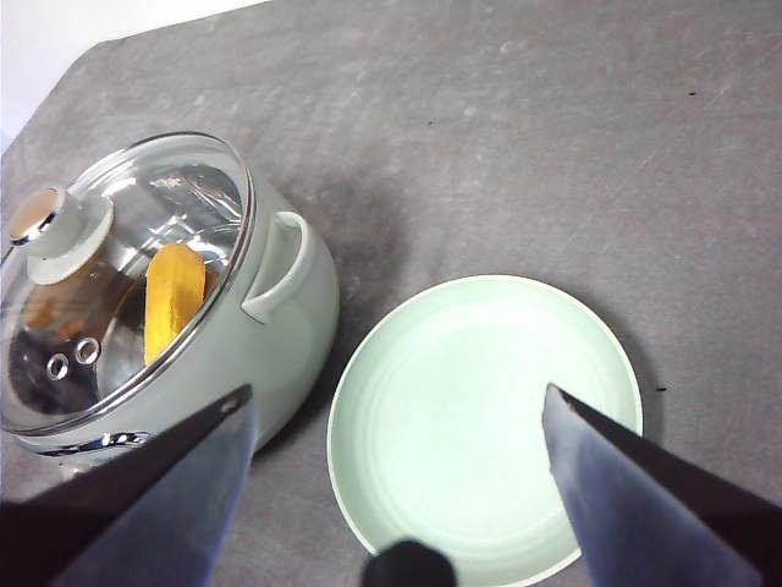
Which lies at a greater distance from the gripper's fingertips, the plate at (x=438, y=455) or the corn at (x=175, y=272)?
The corn
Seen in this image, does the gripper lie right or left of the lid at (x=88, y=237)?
Right
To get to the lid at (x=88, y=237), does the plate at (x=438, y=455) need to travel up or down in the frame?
Up
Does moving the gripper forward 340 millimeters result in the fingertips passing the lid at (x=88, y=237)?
Yes
